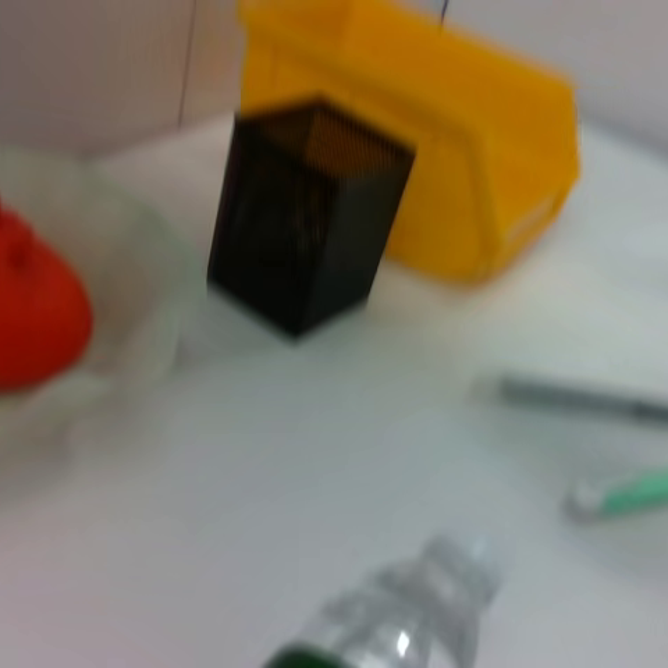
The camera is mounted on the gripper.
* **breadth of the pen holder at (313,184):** 9.5 cm
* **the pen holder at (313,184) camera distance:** 41.5 cm
